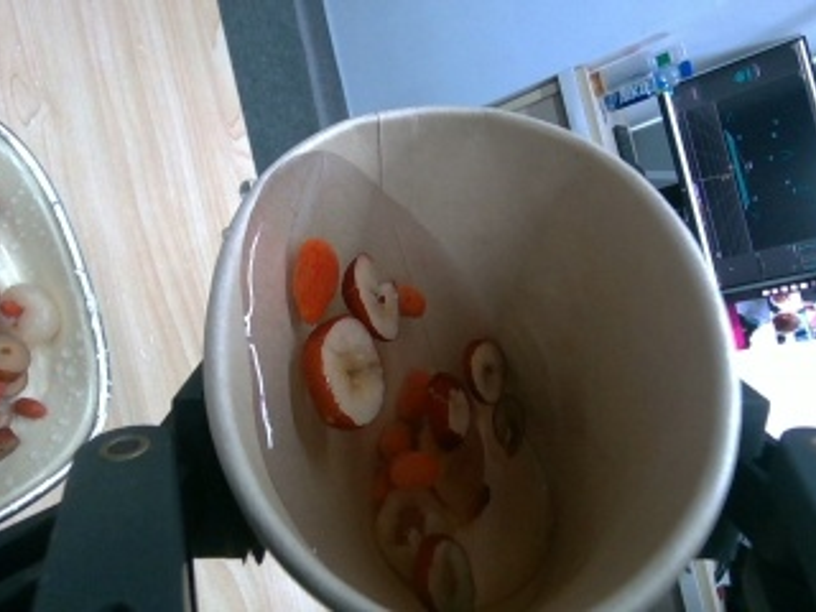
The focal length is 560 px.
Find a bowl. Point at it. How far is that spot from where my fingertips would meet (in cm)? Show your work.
Where the fingertips would meet: at (439, 348), depth ≈ 11.2 cm
Bowl: at (498, 212), depth ≈ 11.0 cm
Forward = object depth - fingertip depth = 11.0 - 11.2 = -0.2 cm
Right of the fingertips ≈ 1.2 cm
Down from the fingertips ≈ -2.7 cm
Total distance = sqrt(forward^2 + right^2 + down^2) = sqrt((-0.2)^2 + 1.2^2 + (-2.7)^2) = 3.0 cm
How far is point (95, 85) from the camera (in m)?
0.373
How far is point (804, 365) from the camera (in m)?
1.494
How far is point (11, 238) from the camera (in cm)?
20.7
